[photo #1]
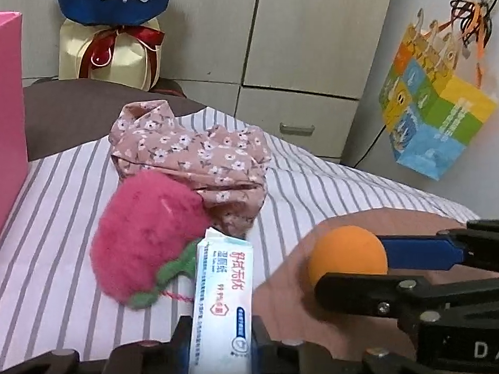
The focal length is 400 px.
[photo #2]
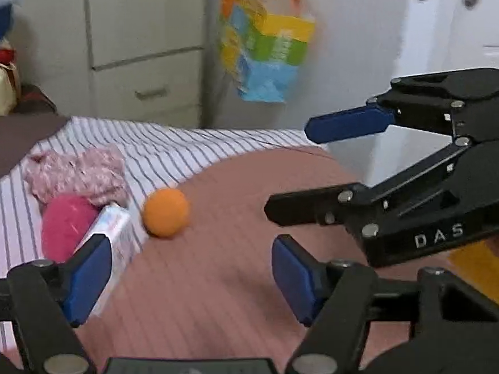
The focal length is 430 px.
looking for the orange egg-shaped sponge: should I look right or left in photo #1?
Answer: right
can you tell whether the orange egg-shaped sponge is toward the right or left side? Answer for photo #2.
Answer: left
